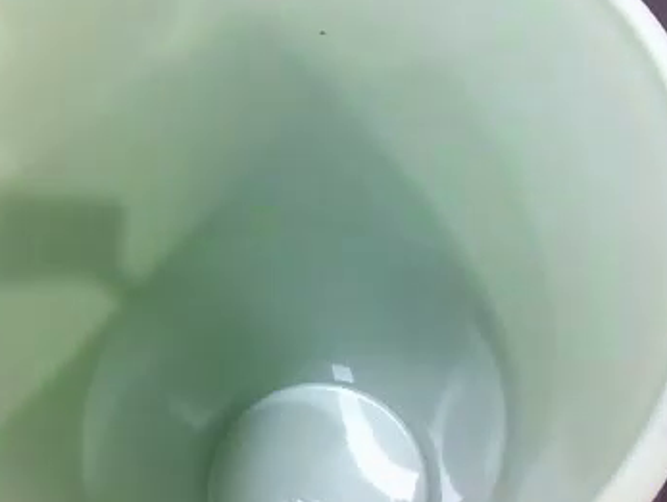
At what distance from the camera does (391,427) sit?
173 millimetres

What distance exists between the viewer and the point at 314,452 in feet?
0.565

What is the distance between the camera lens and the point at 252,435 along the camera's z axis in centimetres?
17.6

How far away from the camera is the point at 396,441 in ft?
0.561

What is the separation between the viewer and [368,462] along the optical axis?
170mm

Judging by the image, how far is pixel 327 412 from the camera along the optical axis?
177 millimetres

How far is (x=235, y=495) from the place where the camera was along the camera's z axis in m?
0.168
